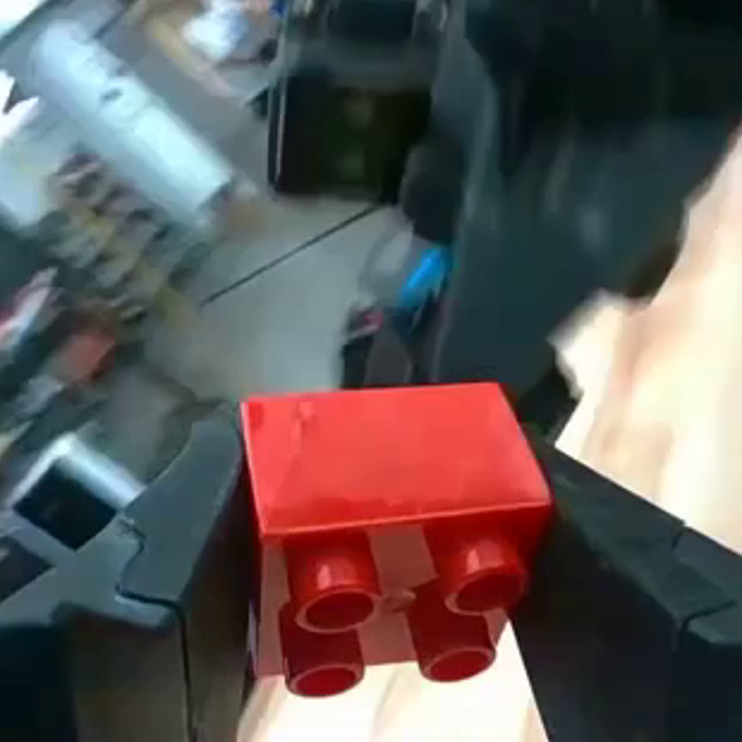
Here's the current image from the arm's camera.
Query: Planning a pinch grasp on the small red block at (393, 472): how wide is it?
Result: 3.1 cm
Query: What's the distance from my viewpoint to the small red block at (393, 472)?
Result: 8.4 cm
